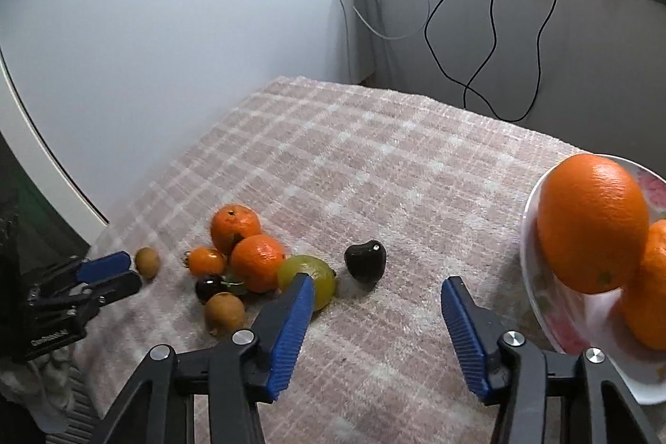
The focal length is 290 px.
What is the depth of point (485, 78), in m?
0.489
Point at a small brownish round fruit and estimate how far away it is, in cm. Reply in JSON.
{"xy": [223, 311], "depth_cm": 15.0}
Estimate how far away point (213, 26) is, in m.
0.306
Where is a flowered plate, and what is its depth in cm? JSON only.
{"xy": [577, 322], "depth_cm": 12.4}
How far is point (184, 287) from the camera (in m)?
0.188
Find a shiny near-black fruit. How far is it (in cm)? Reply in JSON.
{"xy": [366, 259], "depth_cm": 16.9}
